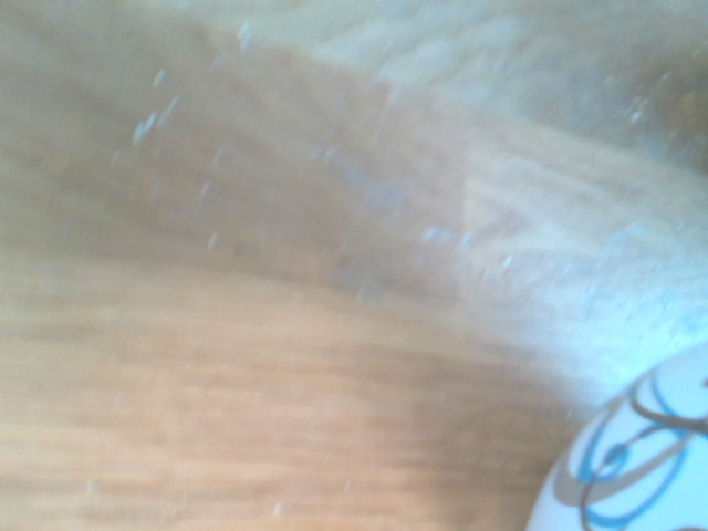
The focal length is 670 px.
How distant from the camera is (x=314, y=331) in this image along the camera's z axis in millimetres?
141

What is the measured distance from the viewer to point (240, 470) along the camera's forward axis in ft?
0.430

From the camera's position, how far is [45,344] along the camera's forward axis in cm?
11.7

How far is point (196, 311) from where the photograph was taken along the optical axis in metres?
0.130

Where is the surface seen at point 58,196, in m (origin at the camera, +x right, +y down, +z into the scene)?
(-0.053, -0.011, 0.120)

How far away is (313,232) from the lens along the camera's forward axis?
0.468ft

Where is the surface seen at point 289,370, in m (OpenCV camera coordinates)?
(-0.014, 0.023, 0.137)

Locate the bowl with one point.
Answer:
[636, 464]

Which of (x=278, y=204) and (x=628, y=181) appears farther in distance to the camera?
(x=628, y=181)

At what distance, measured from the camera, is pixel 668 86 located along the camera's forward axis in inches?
7.96

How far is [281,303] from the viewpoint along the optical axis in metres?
0.138

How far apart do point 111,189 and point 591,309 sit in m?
0.123

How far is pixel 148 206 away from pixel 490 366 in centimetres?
8.7

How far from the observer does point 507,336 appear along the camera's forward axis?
6.48 inches

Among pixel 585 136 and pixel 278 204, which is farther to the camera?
pixel 585 136

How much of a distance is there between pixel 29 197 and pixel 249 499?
0.227 ft

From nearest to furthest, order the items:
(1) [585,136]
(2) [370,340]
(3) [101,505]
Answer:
1. (3) [101,505]
2. (2) [370,340]
3. (1) [585,136]

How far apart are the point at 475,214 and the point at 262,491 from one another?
0.080m
